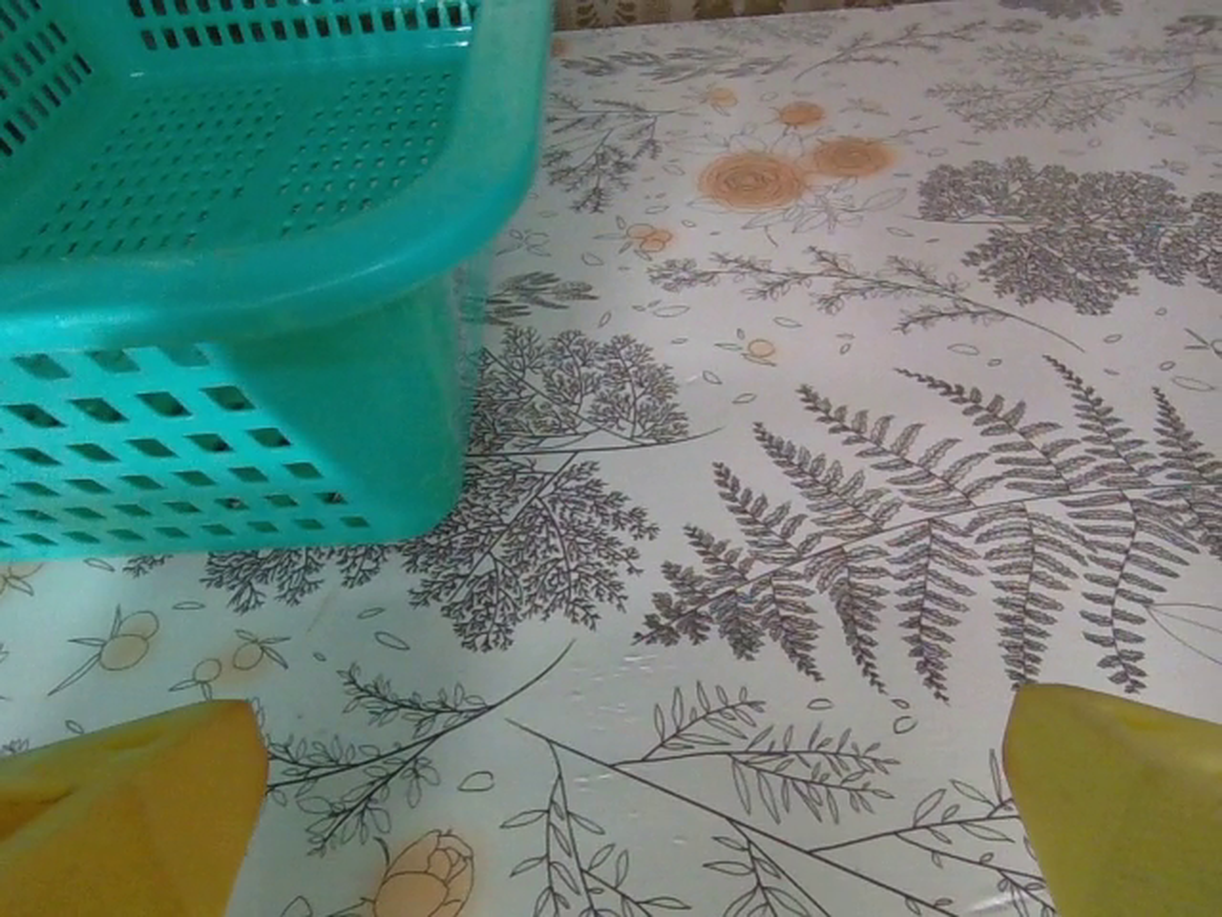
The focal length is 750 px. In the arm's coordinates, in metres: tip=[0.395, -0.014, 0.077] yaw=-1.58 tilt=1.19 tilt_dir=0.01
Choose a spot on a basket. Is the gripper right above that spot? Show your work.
Basket: at (256, 191)
Spot straight below the gripper: (649, 858)
Gap right in the picture ≈ -0.145 m
Gap up in the picture ≈ 0.234 m
Picture right, in the arm's axes = (cos(yaw), sin(yaw)) = (cos(-1.58), sin(-1.58)) = (-0.009, -1.000)
Picture up, in the arm's axes = (-sin(yaw), cos(yaw)) = (1.000, -0.009)
Move = gap right × picture right + gap up × picture up = -0.145 × (-0.009, -1.000) + 0.234 × (1.000, -0.009) = (0.235, 0.143) m
Goal = tip + move = (0.395, -0.014) + (0.235, 0.143) = (0.630, 0.129) m
Distance to move = √(0.235² + 0.143²) = 0.275 m
Lined up (within 0.02 m)? 0.275 ≥ 0.02, so no
